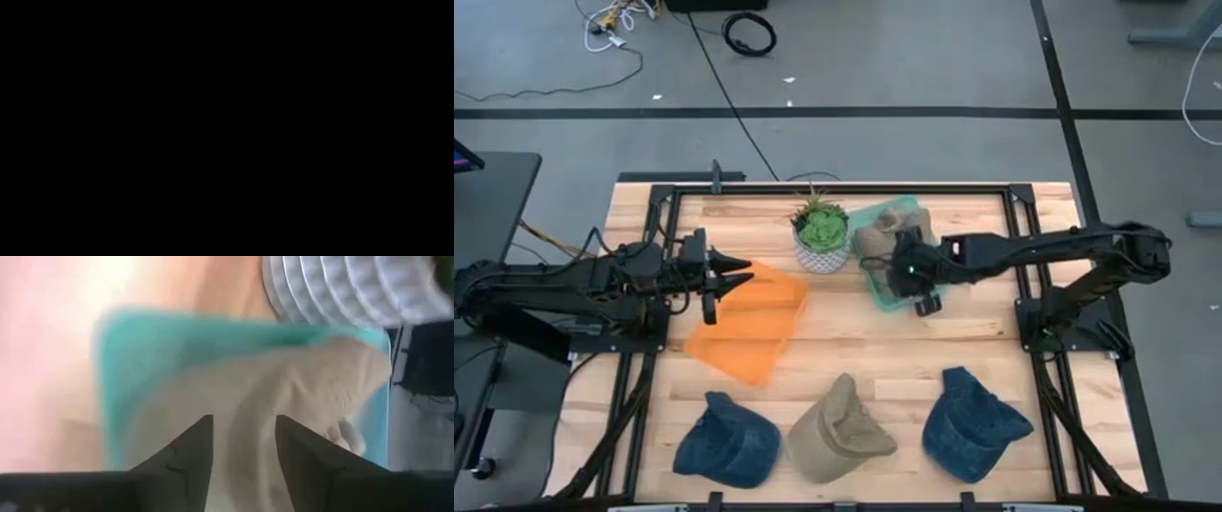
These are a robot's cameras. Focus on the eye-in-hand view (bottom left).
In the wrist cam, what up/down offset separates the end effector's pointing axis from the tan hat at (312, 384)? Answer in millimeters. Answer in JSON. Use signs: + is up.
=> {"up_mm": 3}
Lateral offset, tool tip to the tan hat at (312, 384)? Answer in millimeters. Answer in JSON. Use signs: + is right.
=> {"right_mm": 46}
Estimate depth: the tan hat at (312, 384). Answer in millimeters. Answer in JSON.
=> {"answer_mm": 151}
